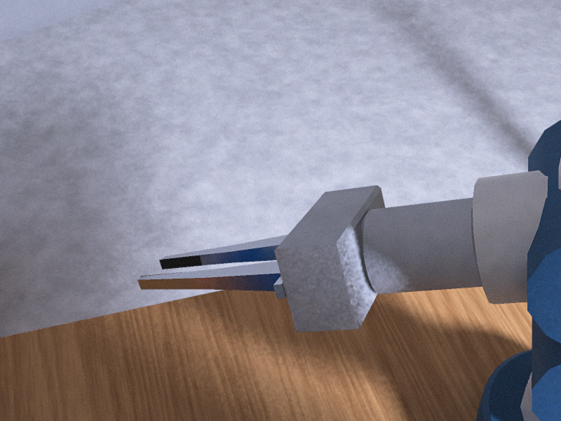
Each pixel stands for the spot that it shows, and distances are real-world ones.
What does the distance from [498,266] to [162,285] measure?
0.22 meters

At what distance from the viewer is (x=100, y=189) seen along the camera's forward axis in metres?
2.12

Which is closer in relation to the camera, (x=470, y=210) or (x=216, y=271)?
(x=470, y=210)

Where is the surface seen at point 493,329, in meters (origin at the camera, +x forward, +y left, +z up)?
(0.643, -0.174, -0.097)

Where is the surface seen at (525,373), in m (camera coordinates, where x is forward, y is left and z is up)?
(0.569, -0.177, -0.118)

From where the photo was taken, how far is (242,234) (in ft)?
6.53

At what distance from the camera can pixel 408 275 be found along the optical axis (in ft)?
1.47

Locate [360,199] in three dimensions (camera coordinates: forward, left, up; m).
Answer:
(0.493, -0.050, 0.007)

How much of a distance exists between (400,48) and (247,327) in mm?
2141

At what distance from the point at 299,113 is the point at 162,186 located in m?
0.51

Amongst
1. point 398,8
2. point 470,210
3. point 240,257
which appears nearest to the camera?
point 470,210

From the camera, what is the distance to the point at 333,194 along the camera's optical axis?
51.9 cm

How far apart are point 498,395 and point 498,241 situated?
0.608 feet

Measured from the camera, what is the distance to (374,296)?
1.559 ft

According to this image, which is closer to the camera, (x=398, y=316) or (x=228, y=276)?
(x=228, y=276)

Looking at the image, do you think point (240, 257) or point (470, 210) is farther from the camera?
point (240, 257)

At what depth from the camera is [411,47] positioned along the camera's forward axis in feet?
8.69

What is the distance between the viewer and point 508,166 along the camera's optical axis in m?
2.19

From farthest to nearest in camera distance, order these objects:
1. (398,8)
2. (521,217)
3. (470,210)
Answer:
(398,8) → (470,210) → (521,217)

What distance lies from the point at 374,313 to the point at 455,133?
5.671ft

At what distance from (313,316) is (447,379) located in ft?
0.66

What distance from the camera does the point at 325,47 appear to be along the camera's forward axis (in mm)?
2649

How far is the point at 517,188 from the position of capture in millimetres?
423
